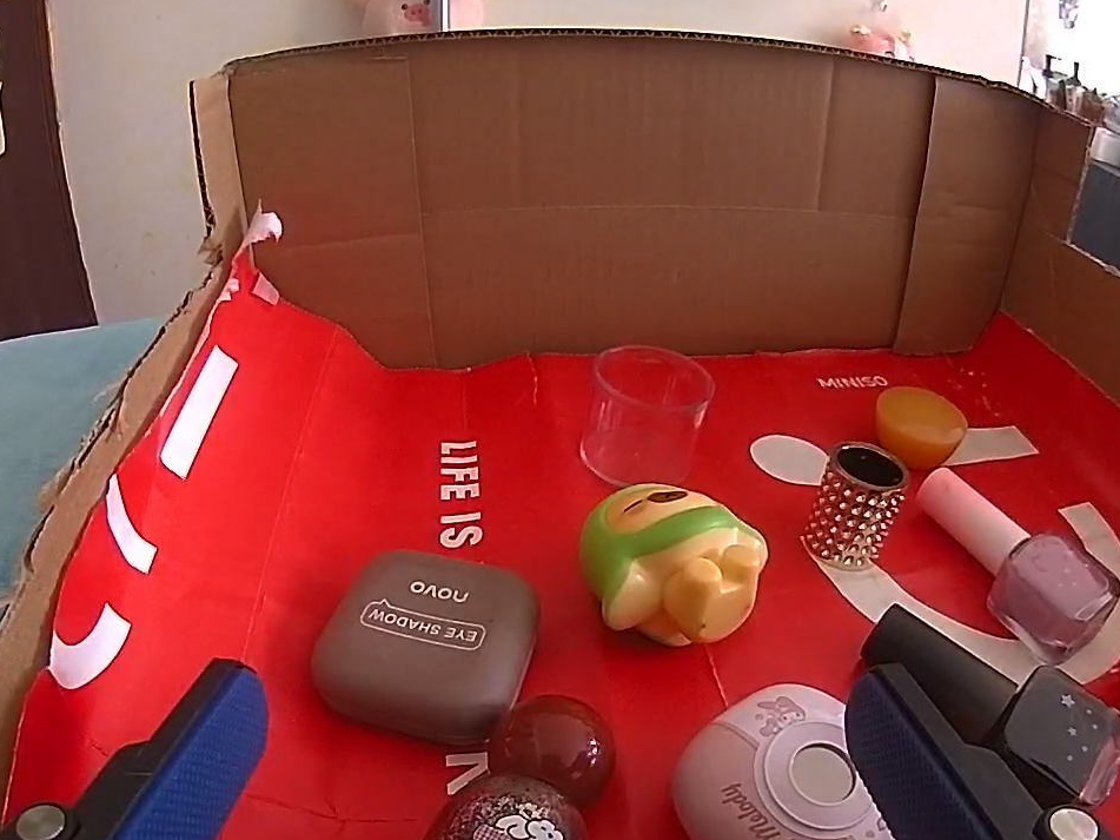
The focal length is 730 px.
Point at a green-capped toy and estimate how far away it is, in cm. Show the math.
Pixel: (673, 566)
Edge pixels: (579, 540), (755, 588)
Apparent span = sqrt((755 - 579)^2 + (588 - 540)^2) = 182 px
Physical span ≈ 4.4 cm
Depth = focal length * physical span / apparent span = 730 * 4.4 / 182 = 17.6 cm
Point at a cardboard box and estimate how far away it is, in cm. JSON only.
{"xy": [476, 193], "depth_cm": 25.9}
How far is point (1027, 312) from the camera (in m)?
0.29
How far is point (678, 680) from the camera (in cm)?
17.1
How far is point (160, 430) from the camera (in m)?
0.17
